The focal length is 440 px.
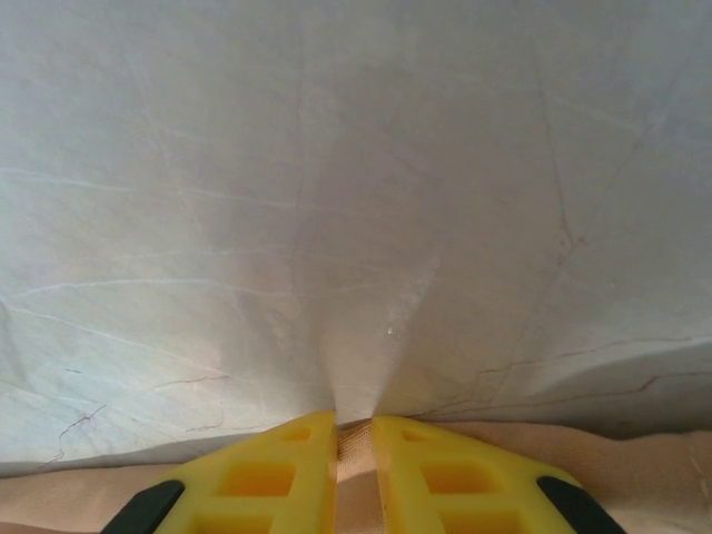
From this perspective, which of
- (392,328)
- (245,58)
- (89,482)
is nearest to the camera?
(245,58)

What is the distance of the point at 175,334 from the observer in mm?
89

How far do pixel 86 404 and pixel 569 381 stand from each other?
0.396 ft

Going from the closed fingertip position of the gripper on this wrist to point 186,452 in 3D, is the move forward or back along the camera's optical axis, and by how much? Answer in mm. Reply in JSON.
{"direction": "forward", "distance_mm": 30}

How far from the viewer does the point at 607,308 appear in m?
0.061

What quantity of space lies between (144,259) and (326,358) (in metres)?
0.038

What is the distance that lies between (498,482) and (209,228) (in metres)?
0.059

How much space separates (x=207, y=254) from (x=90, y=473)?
0.404 ft

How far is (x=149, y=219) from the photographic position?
0.072 metres

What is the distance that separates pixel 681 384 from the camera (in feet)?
0.215

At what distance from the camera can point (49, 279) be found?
8.9 centimetres

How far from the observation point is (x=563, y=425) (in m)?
0.077

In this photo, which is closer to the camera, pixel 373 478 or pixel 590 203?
pixel 590 203

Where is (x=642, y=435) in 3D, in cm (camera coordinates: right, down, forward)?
(5.0, 2.9, 7.4)

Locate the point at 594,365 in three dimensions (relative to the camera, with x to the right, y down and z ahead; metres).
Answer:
(0.038, 0.015, 0.067)

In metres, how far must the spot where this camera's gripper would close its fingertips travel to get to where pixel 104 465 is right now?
0.105

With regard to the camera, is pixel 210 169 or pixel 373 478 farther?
pixel 373 478

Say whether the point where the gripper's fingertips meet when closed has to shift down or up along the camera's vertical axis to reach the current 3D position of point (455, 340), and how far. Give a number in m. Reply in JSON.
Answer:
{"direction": "up", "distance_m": 0.023}

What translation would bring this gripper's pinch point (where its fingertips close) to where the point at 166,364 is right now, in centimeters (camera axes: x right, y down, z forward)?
(-4.3, -1.4, 0.4)

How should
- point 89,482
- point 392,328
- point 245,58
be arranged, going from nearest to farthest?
point 245,58 < point 392,328 < point 89,482

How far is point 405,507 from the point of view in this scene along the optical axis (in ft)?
0.186

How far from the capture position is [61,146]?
0.067 meters

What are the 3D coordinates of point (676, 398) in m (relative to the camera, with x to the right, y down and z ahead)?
(0.051, 0.020, 0.067)

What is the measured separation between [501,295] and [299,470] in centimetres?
4.0

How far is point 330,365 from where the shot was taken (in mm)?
83

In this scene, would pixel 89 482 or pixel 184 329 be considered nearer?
pixel 184 329
